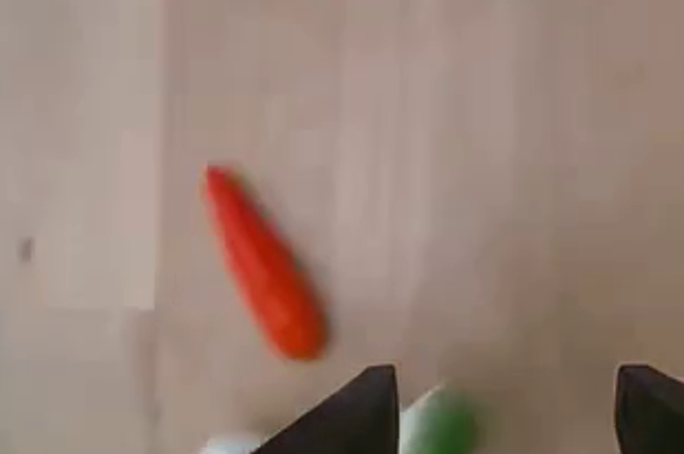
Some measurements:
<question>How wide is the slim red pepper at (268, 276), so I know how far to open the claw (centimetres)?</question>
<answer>1.4</answer>
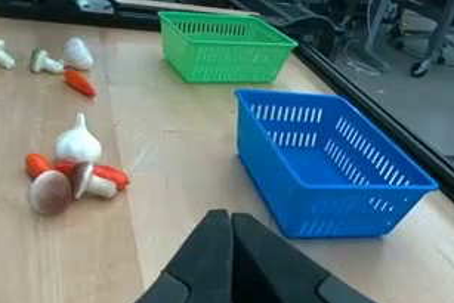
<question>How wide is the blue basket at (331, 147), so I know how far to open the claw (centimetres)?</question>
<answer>13.2</answer>
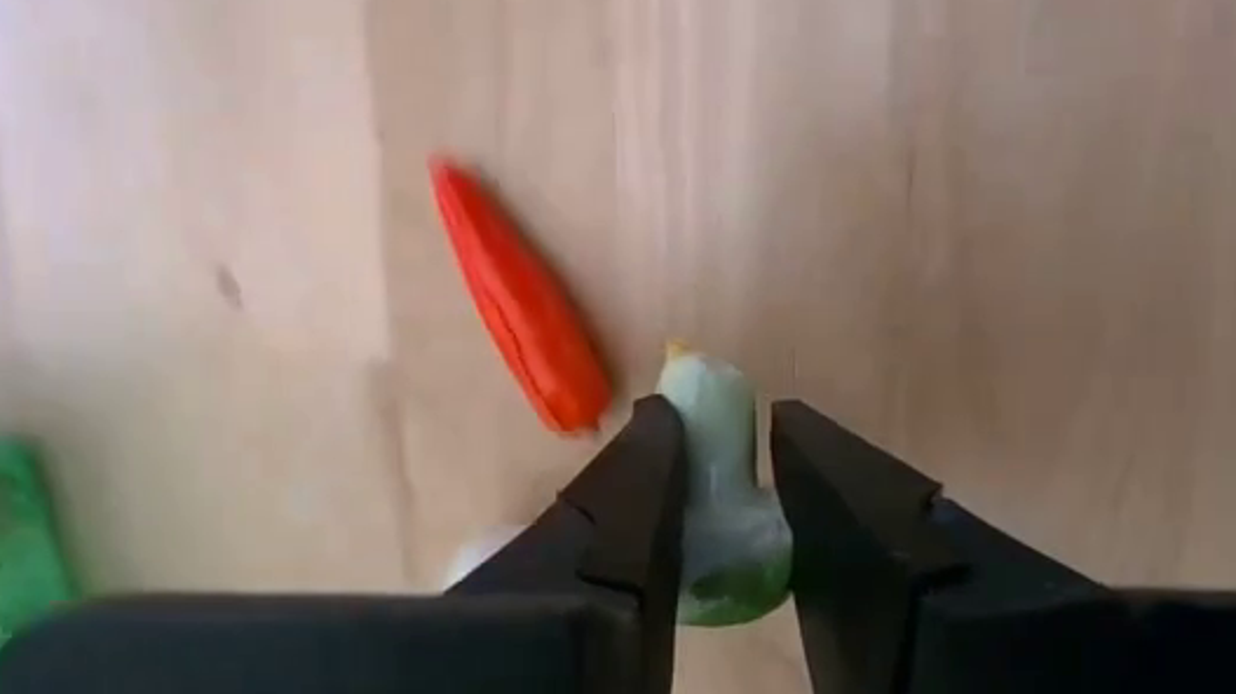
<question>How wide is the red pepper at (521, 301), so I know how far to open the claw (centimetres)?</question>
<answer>1.4</answer>
